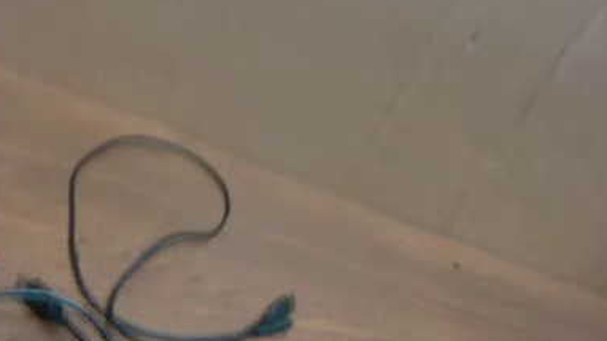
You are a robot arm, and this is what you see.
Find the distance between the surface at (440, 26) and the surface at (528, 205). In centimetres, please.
Estimated: 26.3 centimetres.
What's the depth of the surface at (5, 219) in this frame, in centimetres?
Maybe 36.5 centimetres.
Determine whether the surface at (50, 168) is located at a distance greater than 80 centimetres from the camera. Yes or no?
no
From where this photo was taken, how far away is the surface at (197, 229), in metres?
The depth is 0.462 metres.
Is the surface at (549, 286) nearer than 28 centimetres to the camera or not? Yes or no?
no
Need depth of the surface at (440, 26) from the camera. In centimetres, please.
Depth: 58.8 centimetres.
